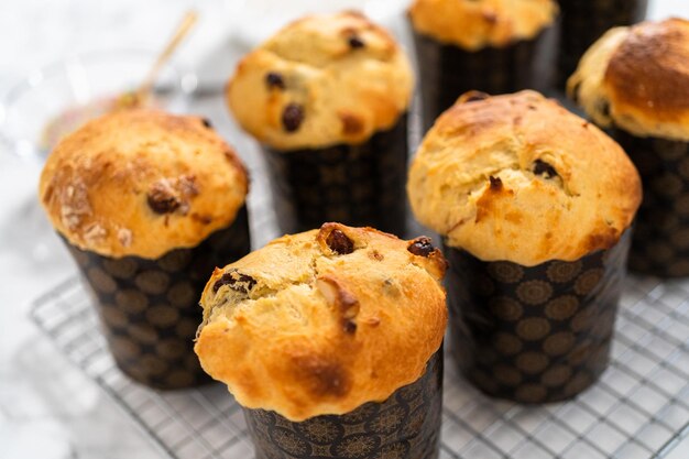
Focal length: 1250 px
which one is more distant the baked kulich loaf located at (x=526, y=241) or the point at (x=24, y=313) point at (x=24, y=313)
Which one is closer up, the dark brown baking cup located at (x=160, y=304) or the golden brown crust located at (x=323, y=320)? golden brown crust
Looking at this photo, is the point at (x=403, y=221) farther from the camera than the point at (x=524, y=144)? yes
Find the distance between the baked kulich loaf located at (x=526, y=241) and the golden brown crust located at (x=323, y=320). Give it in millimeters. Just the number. 84
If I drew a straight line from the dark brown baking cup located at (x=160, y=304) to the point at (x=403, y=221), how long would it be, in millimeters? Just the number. 139
